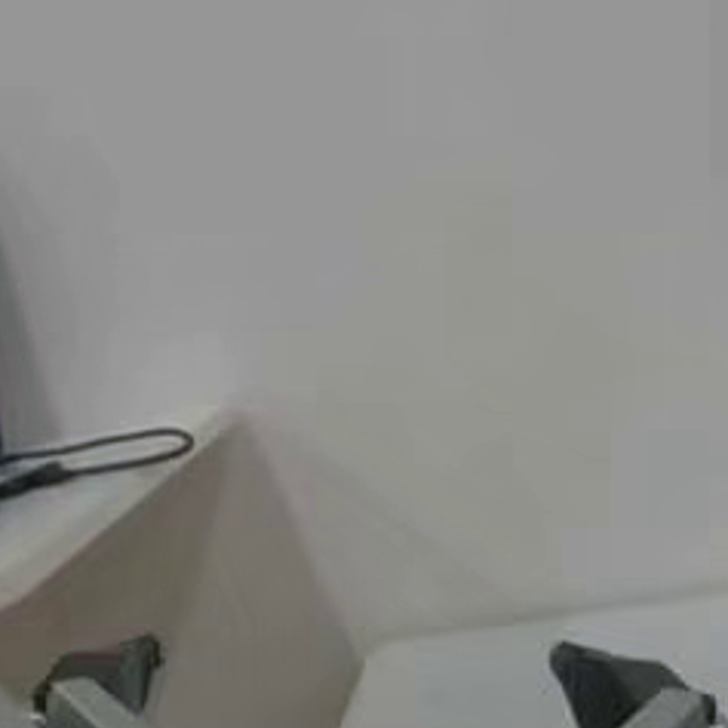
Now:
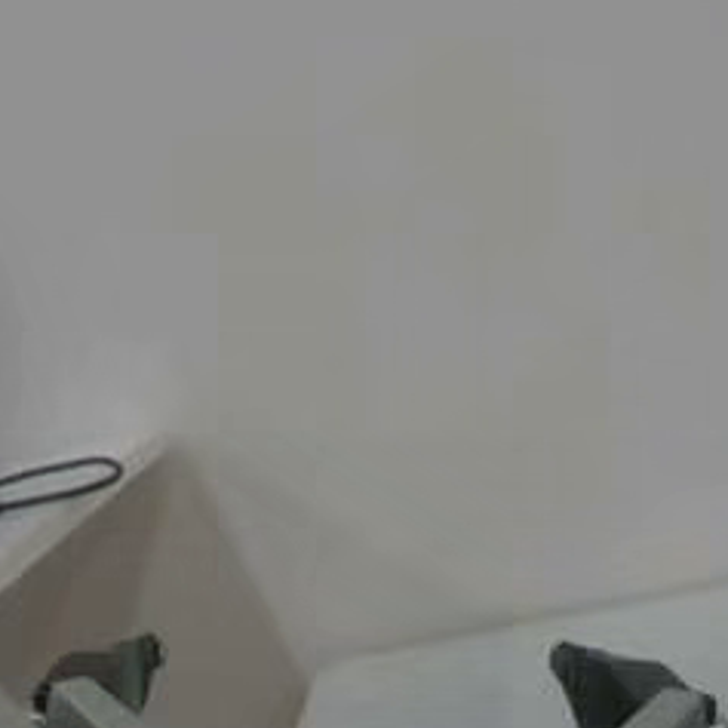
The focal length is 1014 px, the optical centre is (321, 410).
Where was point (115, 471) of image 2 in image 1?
[185, 442]
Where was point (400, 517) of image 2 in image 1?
[460, 500]
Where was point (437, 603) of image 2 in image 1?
[493, 587]
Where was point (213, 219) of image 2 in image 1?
[286, 197]
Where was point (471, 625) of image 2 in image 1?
[526, 610]
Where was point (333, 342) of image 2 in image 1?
[400, 323]
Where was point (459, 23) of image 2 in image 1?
[540, 7]
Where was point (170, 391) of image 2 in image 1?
[236, 366]
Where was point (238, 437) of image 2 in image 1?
[301, 414]
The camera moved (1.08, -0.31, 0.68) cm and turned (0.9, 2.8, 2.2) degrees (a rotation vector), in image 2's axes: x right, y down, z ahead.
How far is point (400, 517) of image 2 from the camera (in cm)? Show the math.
Same point in image 1: (460, 500)
Lens distortion: small
Corrected for the turn = (460, 500) rotated by (-0.9, -2.8, -2.2) degrees = (414, 511)
Shift in x = 414 − 400 = 14 px
Pixels from centre = 414 − 321 = 93 px
Depth = (focal length × move right − pixels from centre × move ahead) ÷ shift = (1014 × 1.08 − 93 × 0.68) ÷ 14 = (1095.12 − 63.24) ÷ 14 = 1031.88 ÷ 14 = 73.7 cm
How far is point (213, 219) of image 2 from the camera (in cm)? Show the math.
Same point in image 1: (286, 197)
Lens distortion: small
Corrected for the turn = (286, 197) rotated by (-0.9, -2.8, -2.2) degrees = (229, 215)
Shift in x = 229 − 213 = 16 px
Pixels from centre = 229 − 321 = -92 px
Depth = (focal length × move right − pixels from centre × move ahead) ÷ shift = (1014 × 1.08 − (-92) × 0.68) ÷ 16 = (1095.12 − (-62.56)) ÷ 16 = 1157.68 ÷ 16 = 72.4 cm
